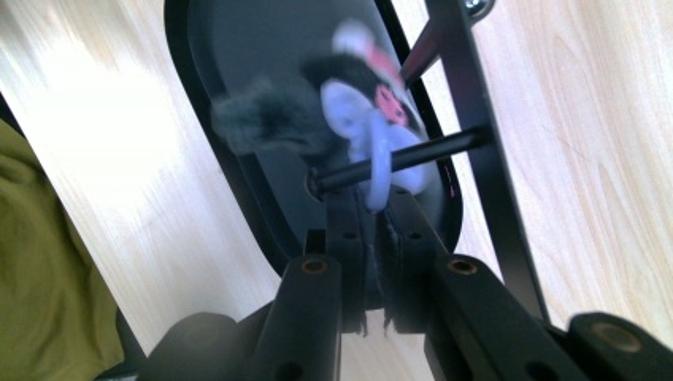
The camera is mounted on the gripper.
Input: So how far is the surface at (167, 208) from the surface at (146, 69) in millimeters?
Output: 115 millimeters
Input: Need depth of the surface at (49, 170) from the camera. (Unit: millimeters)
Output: 300 millimeters
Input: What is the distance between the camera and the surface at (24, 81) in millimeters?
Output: 286 millimeters
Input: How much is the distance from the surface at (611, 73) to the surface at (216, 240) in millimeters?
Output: 329 millimeters
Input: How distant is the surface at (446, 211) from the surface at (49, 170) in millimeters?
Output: 340 millimeters
